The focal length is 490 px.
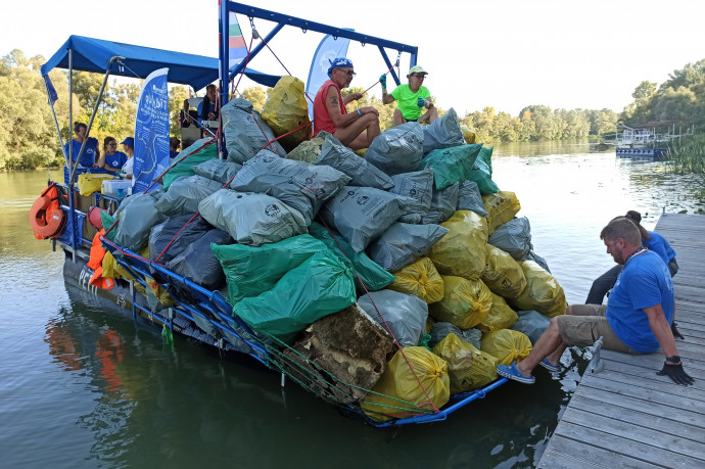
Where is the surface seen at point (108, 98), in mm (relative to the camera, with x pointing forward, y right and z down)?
(39531, -19705, -10989)

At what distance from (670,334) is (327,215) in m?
2.27

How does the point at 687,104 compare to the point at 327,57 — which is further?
the point at 687,104

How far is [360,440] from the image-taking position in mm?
3232

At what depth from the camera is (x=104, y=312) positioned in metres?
6.01

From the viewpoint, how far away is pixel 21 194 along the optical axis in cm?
1719

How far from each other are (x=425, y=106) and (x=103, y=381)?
14.2 feet

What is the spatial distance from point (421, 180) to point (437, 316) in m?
1.05

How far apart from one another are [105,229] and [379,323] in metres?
3.17

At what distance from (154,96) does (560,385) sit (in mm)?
5207

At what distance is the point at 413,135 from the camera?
4.02 metres

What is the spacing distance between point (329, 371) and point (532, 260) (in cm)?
258

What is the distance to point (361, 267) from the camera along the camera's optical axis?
3.36 m

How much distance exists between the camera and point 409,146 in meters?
3.94

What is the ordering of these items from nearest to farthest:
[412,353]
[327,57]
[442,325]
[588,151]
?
[412,353]
[442,325]
[327,57]
[588,151]

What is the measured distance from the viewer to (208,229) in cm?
375

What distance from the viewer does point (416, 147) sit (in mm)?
4000

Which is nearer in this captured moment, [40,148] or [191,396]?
[191,396]

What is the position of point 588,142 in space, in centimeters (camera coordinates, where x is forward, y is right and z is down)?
(6575, 3168, -1237)

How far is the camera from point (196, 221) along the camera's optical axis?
3.79 metres

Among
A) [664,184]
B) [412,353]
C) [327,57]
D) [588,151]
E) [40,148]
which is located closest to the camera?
[412,353]

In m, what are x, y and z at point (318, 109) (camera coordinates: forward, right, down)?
(4.44, -0.31, -1.13)

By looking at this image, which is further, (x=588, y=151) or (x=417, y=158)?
(x=588, y=151)
